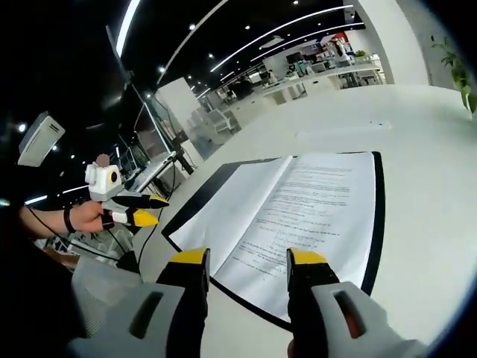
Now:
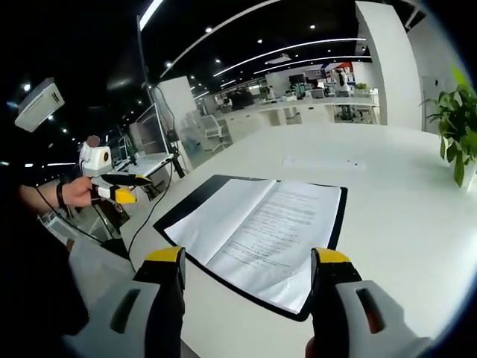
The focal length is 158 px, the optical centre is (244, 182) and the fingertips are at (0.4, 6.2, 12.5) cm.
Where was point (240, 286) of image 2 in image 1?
[258, 303]
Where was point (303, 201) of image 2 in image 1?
[330, 176]
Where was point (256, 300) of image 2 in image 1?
[281, 322]
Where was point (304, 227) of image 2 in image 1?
[338, 210]
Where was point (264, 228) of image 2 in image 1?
[284, 219]
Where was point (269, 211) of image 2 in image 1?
[289, 195]
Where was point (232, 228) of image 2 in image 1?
[244, 224]
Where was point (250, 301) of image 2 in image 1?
[274, 324]
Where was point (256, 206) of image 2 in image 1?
[271, 191]
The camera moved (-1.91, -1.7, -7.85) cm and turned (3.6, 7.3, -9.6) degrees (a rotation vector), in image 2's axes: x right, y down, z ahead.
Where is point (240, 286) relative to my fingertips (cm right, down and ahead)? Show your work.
Match in image 1: (258, 303)
Lens distortion: too large to triangulate
Depth ≈ 20.8 cm
Right of the camera ≈ -0.6 cm
Down from the camera ≈ 16.2 cm
From the fingertips = (right, down, depth) - fingertips = (-0.6, 16.2, 20.8) - (0.4, 6.2, 12.5) = (-1.0, 10.0, 8.3) cm
Between the fingers? no
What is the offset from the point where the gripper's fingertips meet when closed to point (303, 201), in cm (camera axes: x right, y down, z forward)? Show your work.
Match in image 1: (330, 176)
Lens distortion: too large to triangulate
Depth ≈ 33.6 cm
Right of the camera ≈ 13.4 cm
Down from the camera ≈ 4.4 cm
From the fingertips = (right, down, depth) - fingertips = (13.4, 4.4, 33.6) - (0.4, 6.2, 12.5) = (13.0, -1.8, 21.1) cm
Between the fingers? no
